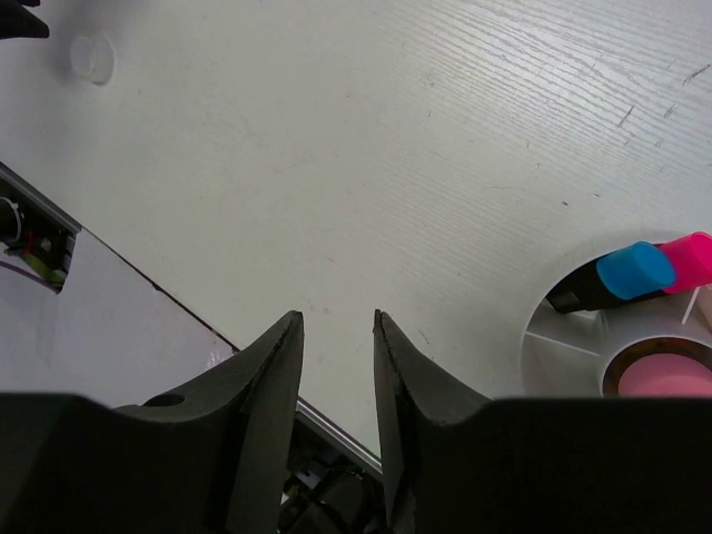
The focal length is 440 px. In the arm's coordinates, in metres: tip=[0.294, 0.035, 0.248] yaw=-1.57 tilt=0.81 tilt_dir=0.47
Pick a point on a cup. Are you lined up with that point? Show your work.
Cup: at (556, 345)
Going straight down, the gripper lands at: (473, 247)
Offset right in the image ≈ 0.069 m
Offset up in the image ≈ -0.046 m
Image right, in the arm's axes = (cos(yaw), sin(yaw)) = (cos(-1.57), sin(-1.57)) = (0.001, -1.000)
Image up, in the arm's axes = (-sin(yaw), cos(yaw)) = (1.000, 0.001)
Move = offset right × image right + offset up × image up = 0.069 × (0.001, -1.000) + (-0.046) × (1.000, 0.001) = (-0.046, -0.069) m
New position = tip + move = (0.294, 0.035) + (-0.046, -0.069) = (0.248, -0.034) m
Length of the move = √((-0.046)² + (-0.069)²) = 0.083 m
Lined up (within 0.02 m)? 0.083 ≥ 0.02, so no
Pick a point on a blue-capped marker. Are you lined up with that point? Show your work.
Blue-capped marker: at (635, 274)
Going straight down, the gripper lands at: (473, 247)
Offset right in the image ≈ 0.102 m
Offset up in the image ≈ 0.005 m (measured parallel to the ground, though from here the point appears below the landing spot)
Image right, in the arm's axes = (cos(yaw), sin(yaw)) = (cos(-1.57), sin(-1.57)) = (0.001, -1.000)
Image up, in the arm's axes = (-sin(yaw), cos(yaw)) = (1.000, 0.001)
Move = offset right × image right + offset up × image up = 0.102 × (0.001, -1.000) + 0.005 × (1.000, 0.001) = (0.005, -0.102) m
New position = tip + move = (0.294, 0.035) + (0.005, -0.102) = (0.299, -0.067) m
Length of the move = √(0.005² + (-0.102)²) = 0.102 m
Lined up (within 0.02 m)? 0.102 ≥ 0.02, so no
